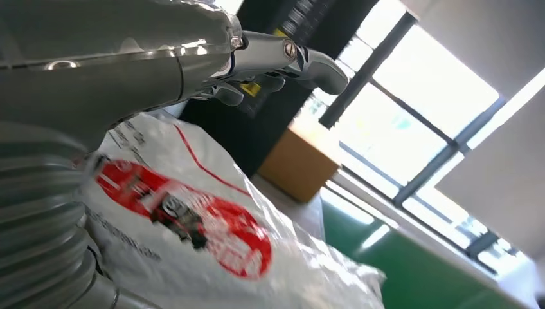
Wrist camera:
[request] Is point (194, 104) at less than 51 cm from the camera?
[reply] Yes.
